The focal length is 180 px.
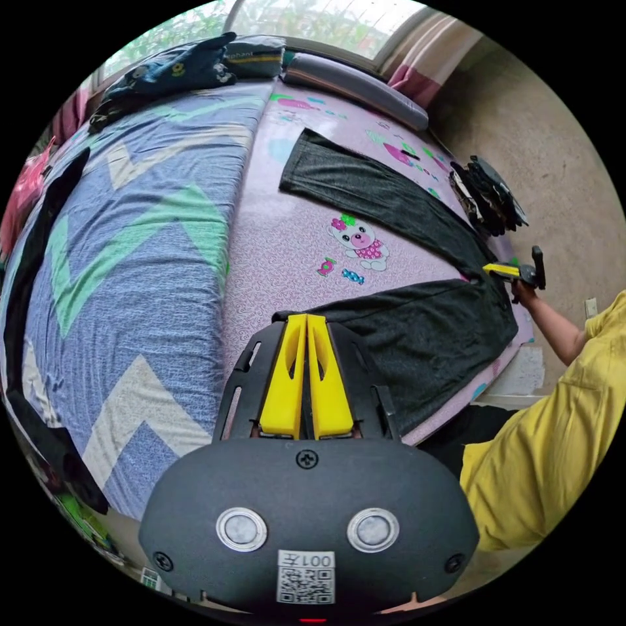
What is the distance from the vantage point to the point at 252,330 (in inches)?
8.95

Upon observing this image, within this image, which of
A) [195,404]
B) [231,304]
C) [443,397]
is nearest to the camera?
[195,404]

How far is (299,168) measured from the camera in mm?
315

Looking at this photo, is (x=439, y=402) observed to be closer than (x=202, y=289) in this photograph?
No

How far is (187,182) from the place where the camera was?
0.627ft

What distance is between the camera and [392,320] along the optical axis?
296mm

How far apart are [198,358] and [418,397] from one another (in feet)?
1.128

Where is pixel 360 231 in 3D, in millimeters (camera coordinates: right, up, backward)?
(91, 157, -327)

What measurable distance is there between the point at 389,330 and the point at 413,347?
62 millimetres

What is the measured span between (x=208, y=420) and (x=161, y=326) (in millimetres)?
106

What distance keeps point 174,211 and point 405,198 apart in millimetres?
514

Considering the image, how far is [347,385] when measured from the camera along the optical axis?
0.075 metres

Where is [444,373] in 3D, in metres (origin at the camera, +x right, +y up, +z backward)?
(0.275, -0.124, -0.315)

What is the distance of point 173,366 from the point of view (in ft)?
0.483

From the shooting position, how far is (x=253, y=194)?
0.273 m

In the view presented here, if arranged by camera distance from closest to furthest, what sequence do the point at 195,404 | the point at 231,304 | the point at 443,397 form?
the point at 195,404, the point at 231,304, the point at 443,397

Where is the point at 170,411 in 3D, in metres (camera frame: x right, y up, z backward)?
(-0.143, -0.098, -0.135)

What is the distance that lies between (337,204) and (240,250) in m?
0.203

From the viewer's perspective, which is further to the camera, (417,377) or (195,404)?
(417,377)

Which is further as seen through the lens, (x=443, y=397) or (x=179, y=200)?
(x=443, y=397)

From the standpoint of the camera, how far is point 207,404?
15.1cm

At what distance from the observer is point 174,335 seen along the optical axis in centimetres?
15.4

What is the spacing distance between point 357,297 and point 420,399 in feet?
0.727
